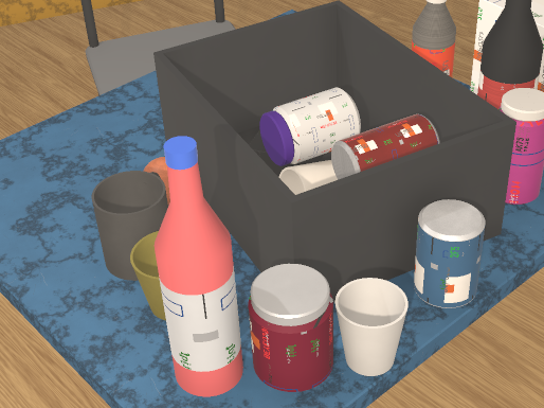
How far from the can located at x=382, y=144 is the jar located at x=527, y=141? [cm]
19.7 centimeters
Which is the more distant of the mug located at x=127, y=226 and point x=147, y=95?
Point x=147, y=95
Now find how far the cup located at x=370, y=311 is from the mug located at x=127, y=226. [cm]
30.5 centimeters
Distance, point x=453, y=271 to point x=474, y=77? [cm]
41.3 centimeters
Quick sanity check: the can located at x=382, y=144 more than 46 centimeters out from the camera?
Yes
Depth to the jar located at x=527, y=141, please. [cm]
112.9 centimeters
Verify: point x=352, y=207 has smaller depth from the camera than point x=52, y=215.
Yes
